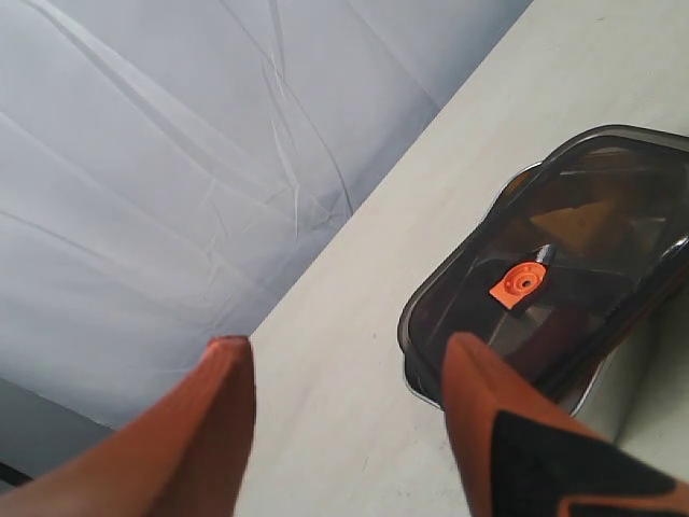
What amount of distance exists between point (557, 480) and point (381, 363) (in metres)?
0.461

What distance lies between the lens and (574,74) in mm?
595

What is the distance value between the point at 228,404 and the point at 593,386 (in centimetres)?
25.5

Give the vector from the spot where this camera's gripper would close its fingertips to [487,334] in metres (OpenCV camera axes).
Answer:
(0.094, 0.035, 0.235)

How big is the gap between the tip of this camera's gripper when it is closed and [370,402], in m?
0.393

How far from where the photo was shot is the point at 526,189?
42.6cm

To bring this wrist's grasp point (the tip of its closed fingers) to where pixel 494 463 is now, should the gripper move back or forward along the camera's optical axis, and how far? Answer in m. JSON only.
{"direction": "back", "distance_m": 0.032}

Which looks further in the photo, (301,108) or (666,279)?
(301,108)

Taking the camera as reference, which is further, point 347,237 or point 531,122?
point 347,237

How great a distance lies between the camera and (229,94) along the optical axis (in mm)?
702

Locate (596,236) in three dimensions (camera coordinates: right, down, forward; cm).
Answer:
(16.5, 0.2, 34.8)

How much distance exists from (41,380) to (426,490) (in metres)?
0.557

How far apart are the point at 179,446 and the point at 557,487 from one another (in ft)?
0.162

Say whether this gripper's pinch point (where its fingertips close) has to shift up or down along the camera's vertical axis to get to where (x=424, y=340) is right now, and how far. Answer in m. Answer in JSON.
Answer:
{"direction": "down", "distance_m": 0.047}

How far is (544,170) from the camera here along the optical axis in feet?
1.390

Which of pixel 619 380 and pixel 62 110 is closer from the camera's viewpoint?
pixel 619 380

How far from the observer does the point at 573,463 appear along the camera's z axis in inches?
2.75

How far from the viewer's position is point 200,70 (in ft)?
2.226

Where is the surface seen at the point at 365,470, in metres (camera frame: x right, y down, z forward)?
(0.018, 0.197, 0.446)

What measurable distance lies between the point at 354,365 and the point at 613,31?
0.464 m

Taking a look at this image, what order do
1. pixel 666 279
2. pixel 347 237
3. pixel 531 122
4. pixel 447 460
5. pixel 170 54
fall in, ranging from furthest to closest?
pixel 347 237
pixel 170 54
pixel 531 122
pixel 447 460
pixel 666 279

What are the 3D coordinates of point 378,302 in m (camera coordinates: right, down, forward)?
(0.039, 0.075, 0.585)

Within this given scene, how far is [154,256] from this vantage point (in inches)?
28.44

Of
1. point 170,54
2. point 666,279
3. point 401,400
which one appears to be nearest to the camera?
point 666,279

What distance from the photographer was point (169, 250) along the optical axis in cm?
72.9

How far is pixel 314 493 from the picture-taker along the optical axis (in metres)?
0.470

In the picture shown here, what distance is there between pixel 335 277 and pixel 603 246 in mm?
392
